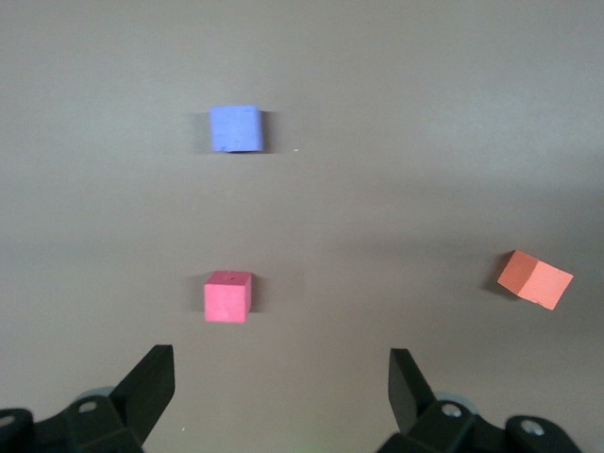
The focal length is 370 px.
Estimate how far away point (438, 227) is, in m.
0.575
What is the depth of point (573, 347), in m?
0.620
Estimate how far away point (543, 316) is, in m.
0.609
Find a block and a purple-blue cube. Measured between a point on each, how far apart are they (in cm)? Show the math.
Block: pixel (529, 277), depth ≈ 53.1 cm
Purple-blue cube: pixel (236, 125), depth ≈ 48.6 cm
Offset across the image ≈ 47.0 cm
Depth offset = 53.1 - 48.6 = 4.5 cm
Total distance = sqrt(offset across the image^2 + depth offset^2) = sqrt(47.0^2 + 4.5^2) = 47.2 cm
